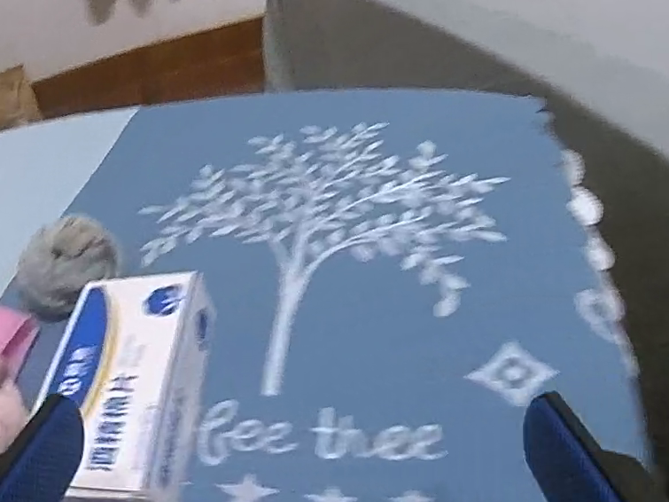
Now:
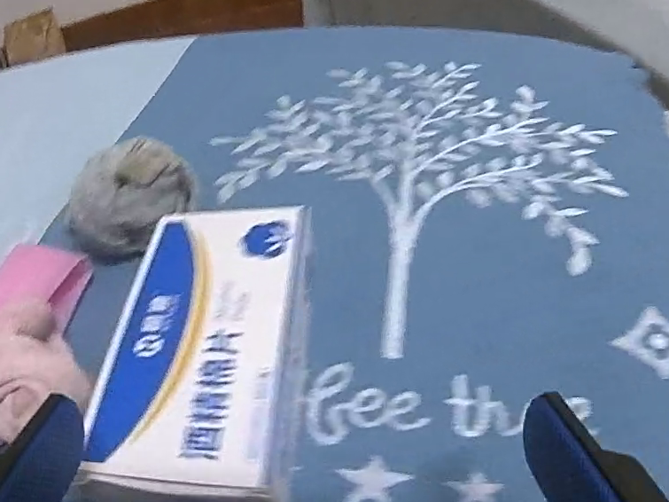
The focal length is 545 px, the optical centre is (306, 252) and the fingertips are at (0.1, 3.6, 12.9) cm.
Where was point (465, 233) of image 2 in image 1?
[348, 285]
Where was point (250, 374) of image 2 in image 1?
[140, 407]
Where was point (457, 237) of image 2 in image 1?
[341, 288]
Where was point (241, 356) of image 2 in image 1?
[135, 394]
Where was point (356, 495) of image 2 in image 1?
out of view
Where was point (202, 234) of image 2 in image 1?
[115, 297]
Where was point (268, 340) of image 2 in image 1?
[156, 381]
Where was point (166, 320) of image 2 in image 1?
[83, 367]
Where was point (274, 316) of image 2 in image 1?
[162, 362]
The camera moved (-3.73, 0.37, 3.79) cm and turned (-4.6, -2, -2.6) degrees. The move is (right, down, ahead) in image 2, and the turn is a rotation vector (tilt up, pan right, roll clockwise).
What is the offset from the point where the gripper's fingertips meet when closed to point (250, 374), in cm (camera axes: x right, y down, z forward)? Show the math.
Same point in image 1: (140, 407)
Lens distortion: too large to triangulate
Depth by eye ≈ 14.0 cm
Right of the camera = (x - centre x) · depth / focal length = (250 - 306) · 14.0 / 545 = -1.4 cm
Down from the camera = (y - centre y) · depth / focal length = (374 - 252) · 14.0 / 545 = 3.1 cm
Offset = (right, down, depth) - fingertips = (-1.4, 3.1, 14.0) - (0.1, 3.6, 12.9) = (-1.5, -0.5, 1.1) cm
Would the fingertips close on that exact spot? maybe
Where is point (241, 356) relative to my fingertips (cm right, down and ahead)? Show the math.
Same point in image 1: (135, 394)
Lens distortion: too large to triangulate
Depth by eye ≈ 14.4 cm
Right of the camera = (x - centre x) · depth / focal length = (241 - 306) · 14.4 / 545 = -1.7 cm
Down from the camera = (y - centre y) · depth / focal length = (356 - 252) · 14.4 / 545 = 2.7 cm
Offset = (right, down, depth) - fingertips = (-1.7, 2.7, 14.4) - (0.1, 3.6, 12.9) = (-1.8, -0.9, 1.5) cm
Would the fingertips close on that exact spot? no
